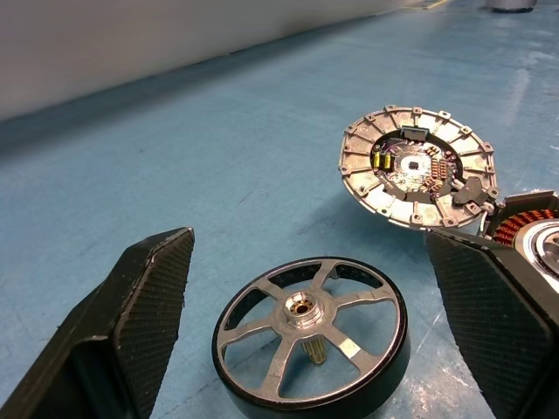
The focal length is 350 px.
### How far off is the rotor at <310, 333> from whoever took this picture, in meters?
0.139 m

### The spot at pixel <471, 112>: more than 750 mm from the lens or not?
no

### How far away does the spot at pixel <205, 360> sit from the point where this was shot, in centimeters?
16.5 cm

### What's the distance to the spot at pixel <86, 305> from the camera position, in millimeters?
65 mm

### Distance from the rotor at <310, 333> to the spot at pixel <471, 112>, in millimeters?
317 mm

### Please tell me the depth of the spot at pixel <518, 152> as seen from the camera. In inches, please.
11.2 in

